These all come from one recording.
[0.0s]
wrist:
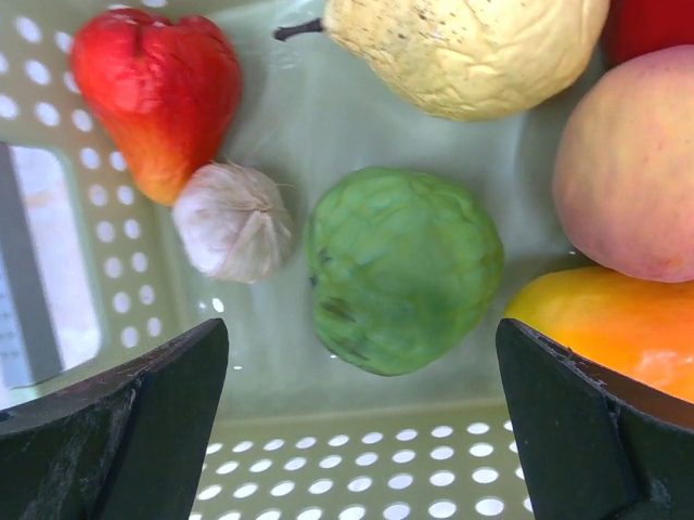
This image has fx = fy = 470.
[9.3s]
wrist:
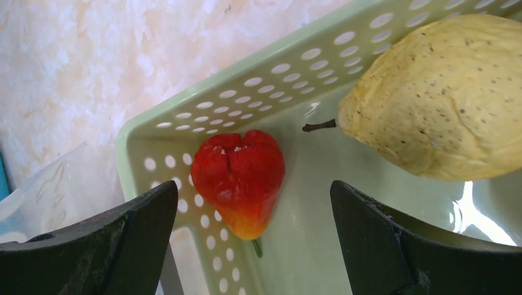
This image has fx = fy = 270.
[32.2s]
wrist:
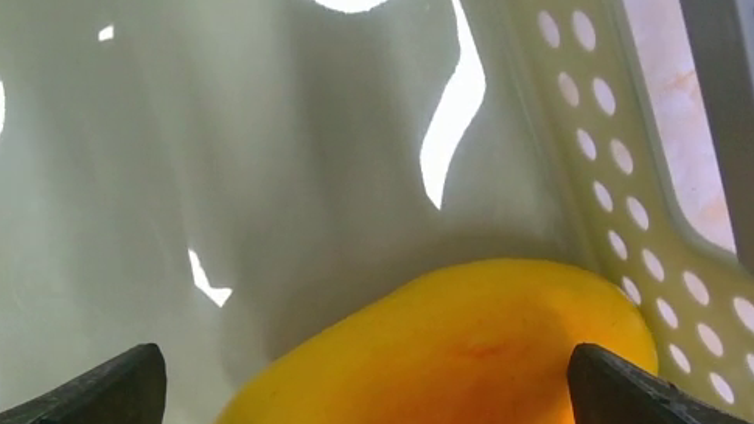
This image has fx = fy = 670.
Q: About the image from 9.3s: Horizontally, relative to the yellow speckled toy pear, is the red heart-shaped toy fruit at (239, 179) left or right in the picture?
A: left
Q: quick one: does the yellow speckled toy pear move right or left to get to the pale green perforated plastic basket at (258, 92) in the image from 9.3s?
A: left
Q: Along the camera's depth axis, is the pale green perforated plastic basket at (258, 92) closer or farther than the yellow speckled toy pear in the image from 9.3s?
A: farther
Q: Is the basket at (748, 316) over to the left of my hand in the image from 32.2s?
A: no
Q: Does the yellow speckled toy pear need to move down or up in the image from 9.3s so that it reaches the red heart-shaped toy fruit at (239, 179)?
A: down
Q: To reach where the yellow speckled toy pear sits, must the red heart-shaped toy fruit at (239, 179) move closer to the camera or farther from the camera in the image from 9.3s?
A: closer
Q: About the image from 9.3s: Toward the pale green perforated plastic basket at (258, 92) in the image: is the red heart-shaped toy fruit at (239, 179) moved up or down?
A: up
